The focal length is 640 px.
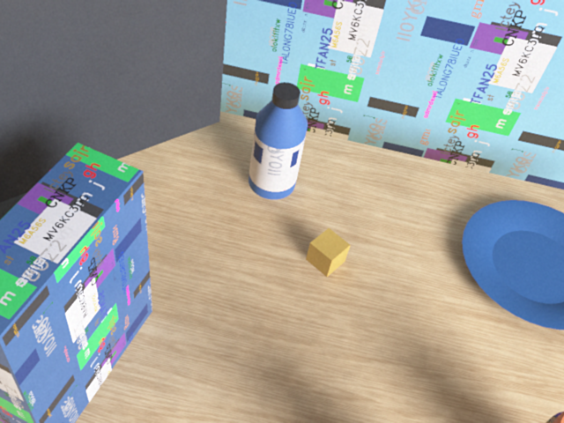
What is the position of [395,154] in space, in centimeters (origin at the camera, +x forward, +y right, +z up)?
(86.6, 15.2, 7.7)

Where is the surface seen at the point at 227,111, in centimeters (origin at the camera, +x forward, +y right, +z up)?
(107.5, -9.1, 16.8)

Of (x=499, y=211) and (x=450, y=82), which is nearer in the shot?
(x=499, y=211)

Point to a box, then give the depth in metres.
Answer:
(51, 292), 0.441 metres

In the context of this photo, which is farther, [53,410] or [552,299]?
[552,299]

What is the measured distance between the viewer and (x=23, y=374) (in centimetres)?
45.1

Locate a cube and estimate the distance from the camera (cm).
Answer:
(327, 252), 70.7 cm

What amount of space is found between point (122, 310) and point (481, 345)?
38.1cm

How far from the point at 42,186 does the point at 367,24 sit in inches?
22.50

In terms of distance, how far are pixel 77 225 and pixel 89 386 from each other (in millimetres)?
196

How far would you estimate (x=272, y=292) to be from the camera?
70.4 centimetres

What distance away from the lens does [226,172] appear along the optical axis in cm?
80.9

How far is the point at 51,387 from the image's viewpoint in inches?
19.89

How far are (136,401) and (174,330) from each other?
0.274 ft

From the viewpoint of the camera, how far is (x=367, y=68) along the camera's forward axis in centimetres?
95.6

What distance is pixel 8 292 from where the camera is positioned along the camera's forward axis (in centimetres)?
42.1

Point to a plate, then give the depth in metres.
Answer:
(541, 264), 0.770 metres

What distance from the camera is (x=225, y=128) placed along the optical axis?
2.819 feet

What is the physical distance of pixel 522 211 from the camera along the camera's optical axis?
2.658 feet

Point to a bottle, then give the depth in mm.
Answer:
(278, 144), 716 mm
